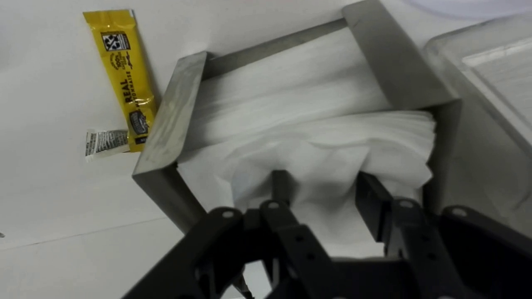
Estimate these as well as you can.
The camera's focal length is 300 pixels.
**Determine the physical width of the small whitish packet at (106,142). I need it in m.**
0.032

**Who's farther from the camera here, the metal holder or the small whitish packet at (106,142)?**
small whitish packet

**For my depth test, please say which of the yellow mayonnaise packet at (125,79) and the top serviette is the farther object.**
yellow mayonnaise packet

